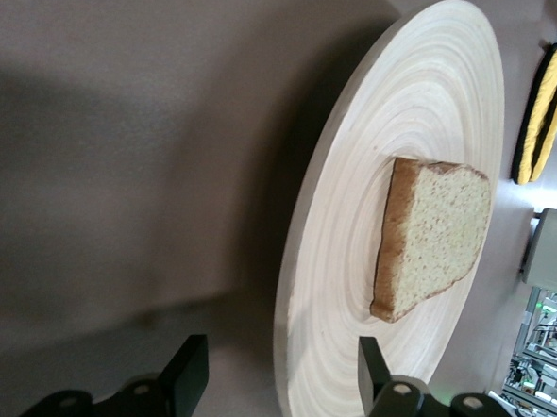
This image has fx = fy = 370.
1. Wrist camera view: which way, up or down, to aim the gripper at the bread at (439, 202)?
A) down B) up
B
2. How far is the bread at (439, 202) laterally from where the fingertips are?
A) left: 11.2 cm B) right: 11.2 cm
B
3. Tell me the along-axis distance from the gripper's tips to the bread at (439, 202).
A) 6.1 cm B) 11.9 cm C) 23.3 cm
B
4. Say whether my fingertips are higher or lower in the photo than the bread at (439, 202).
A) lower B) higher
A
